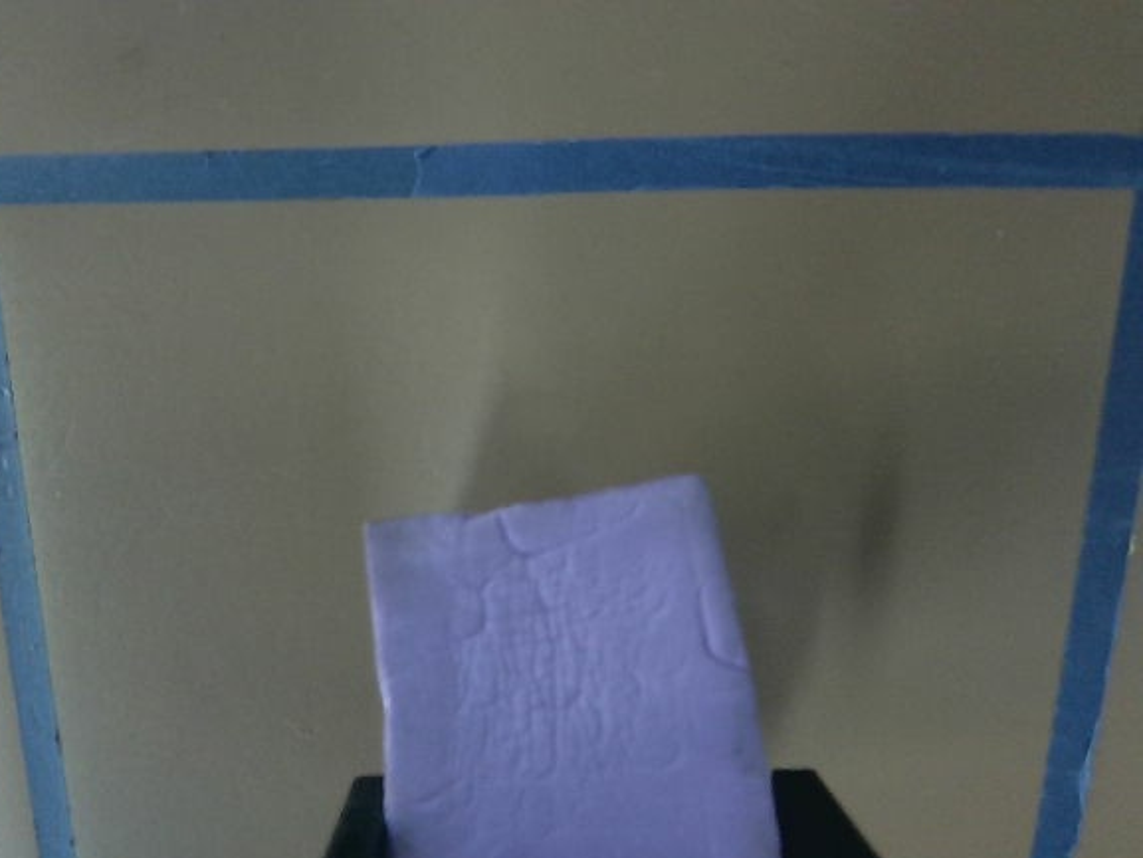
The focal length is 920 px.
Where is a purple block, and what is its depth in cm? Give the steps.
Position in the image: (577, 763)
Edge pixels: (386, 726), (750, 681)
Apparent size = √((750 − 386)² + (726 − 681)²) = 367 px
Actual size ≈ 5.8 cm
Depth = focal length × actual size ÷ apparent size = 920 × 5.8 ÷ 367 = 14.5 cm
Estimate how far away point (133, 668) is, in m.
0.217
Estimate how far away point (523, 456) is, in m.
0.196
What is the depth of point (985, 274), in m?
0.178
